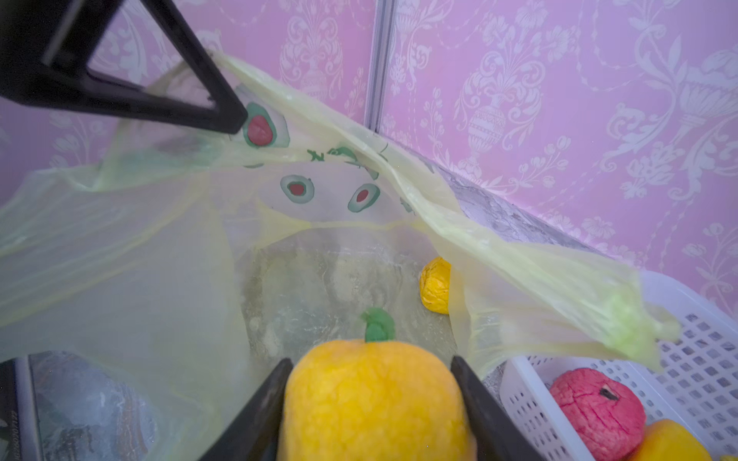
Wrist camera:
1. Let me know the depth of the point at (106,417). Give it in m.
0.231
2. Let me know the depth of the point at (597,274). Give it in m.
0.107
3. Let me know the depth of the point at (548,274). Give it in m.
0.121
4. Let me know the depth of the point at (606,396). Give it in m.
0.234
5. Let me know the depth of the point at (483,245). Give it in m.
0.142
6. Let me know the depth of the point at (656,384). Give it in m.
0.309
